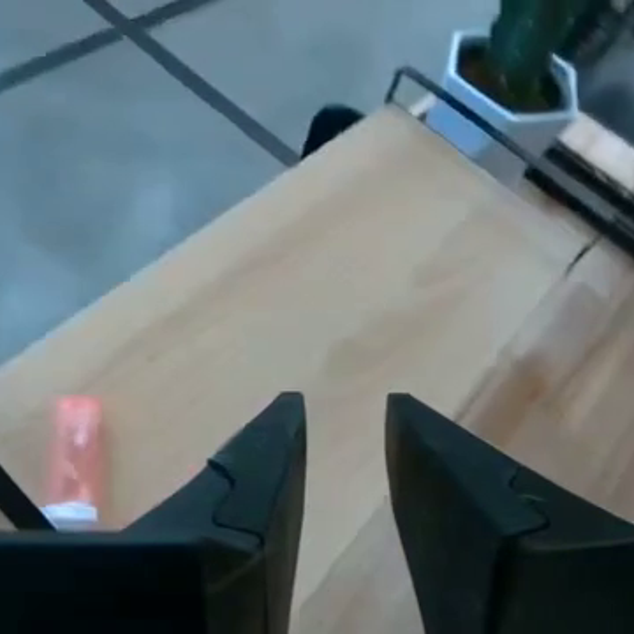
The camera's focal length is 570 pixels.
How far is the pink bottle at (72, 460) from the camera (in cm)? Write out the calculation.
Real span ≈ 2.8 cm
Edges: (49, 458), (105, 465)
Span in the image = √((105 - 49)² + (465 - 458)²) = 56 px
Depth = focal length · real span / span in the image = 570 · 2.8 / 56 = 28.5 cm
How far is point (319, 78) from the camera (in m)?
2.041
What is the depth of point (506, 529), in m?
0.061
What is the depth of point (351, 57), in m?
2.137
